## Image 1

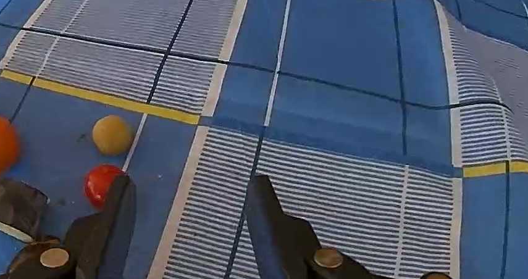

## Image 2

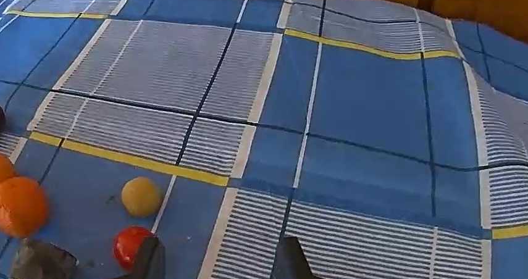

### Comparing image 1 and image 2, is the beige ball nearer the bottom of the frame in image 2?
Yes

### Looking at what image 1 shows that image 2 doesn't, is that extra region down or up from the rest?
Down

